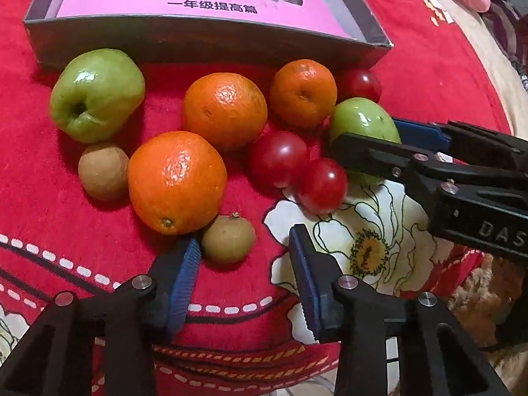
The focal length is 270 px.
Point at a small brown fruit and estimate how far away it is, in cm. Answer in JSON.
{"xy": [228, 239], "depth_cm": 10.7}
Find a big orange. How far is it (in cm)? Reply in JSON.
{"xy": [176, 181], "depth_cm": 9.4}
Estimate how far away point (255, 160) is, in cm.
13.0
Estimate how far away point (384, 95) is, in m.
0.183
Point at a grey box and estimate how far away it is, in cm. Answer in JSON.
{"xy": [205, 42], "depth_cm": 12.7}
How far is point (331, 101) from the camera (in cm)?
14.3
